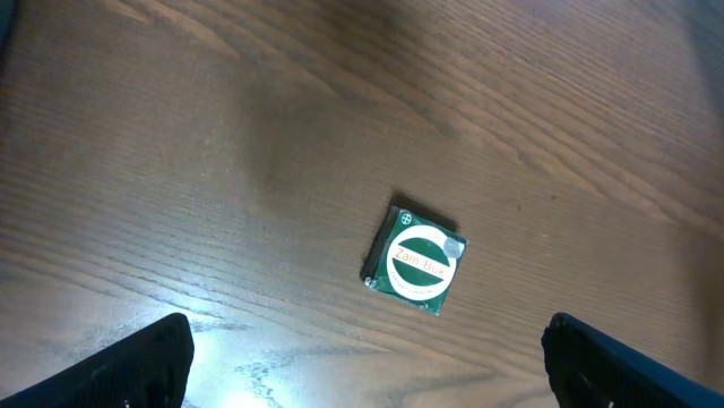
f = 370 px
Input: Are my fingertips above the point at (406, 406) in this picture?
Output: Yes.
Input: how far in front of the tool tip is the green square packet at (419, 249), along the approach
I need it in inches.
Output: I'd say 6.2 inches.
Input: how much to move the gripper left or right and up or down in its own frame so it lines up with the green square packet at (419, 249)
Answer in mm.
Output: Move 40 millimeters to the right and 76 millimeters down.
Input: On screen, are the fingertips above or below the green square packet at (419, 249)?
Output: In the camera image, the fingertips are below the green square packet at (419, 249).
